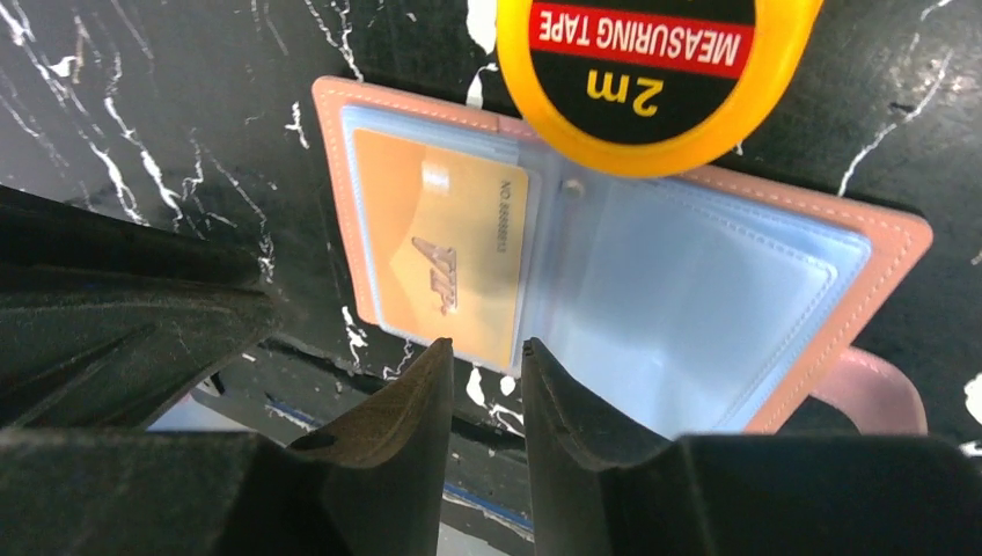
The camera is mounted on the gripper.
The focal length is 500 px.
Suppose the picture is shown in a mirror. Does the yellow tape measure then appear on the left?
A) yes
B) no
A
Suppose someone pokes the yellow tape measure so it slides left in the picture; does it go toward the centre or away from the centre of the frame?
A) away from the centre
B) toward the centre
B
Which way, right or left, should you tell someone standing behind the camera and facing the same way to turn so the card holder at pixel 697,283 is straight ahead?
A) right
B) left
A
